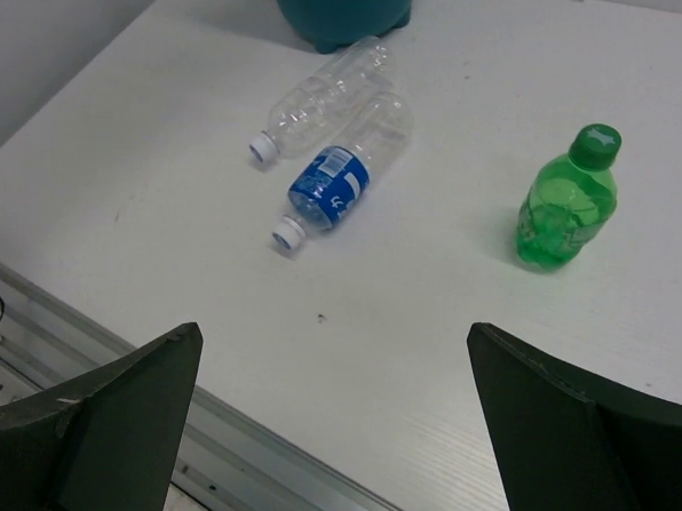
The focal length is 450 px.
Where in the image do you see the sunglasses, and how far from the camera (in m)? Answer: sunglasses not found
The spot at pixel [33, 442] and the spot at pixel [290, 110]: distance? Give it in m. Digits only. Answer: 0.504
Where in the image can you see the green bottle? Answer: [564, 204]
What is the Euclidean distance between the spot at pixel [404, 444] and the spot at pixel [399, 110]? Give it in m. Digits only. Answer: 0.397
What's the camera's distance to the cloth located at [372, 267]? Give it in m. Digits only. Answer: no cloth visible
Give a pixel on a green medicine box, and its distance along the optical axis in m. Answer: not in view
